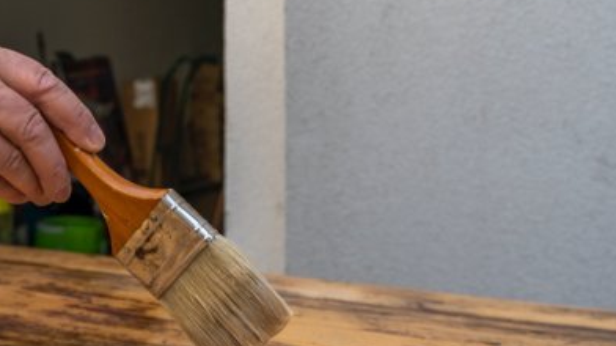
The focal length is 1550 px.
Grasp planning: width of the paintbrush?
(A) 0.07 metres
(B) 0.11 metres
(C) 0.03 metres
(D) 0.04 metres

(D)

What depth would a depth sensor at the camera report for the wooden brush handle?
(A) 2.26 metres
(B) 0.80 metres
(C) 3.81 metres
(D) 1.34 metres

(B)

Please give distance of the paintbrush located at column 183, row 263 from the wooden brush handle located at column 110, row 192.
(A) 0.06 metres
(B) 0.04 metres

(A)

